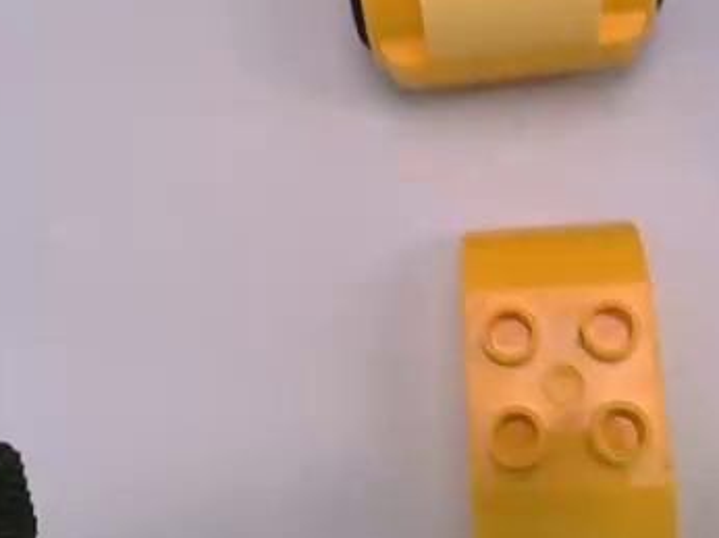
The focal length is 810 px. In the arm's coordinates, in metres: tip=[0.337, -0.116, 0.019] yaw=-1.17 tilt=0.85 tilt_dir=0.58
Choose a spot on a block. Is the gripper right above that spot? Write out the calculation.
Block: at (570, 505)
Where the gripper would land: (465, 491)
Offset right in the picture: about 0.015 m
Offset up in the picture: about -0.002 m
Picture right, in the arm's axes = (cos(yaw), sin(yaw)) = (cos(-1.17), sin(-1.17)) = (0.390, -0.921)
Picture up, in the arm's axes = (-sin(yaw), cos(yaw)) = (0.921, 0.390)
Move = offset right * picture right + offset up * picture up = 0.015 * (0.390, -0.921) + (-0.002) * (0.921, 0.390) = (0.004, -0.015) m
Goal = tip + move = (0.337, -0.116) + (0.004, -0.015) = (0.341, -0.131) m
Length of the move = sqrt(0.004^2 + (-0.015)^2) = 0.016 m
Lined up (within 0.02 m)? 0.016 < 0.02, so yes
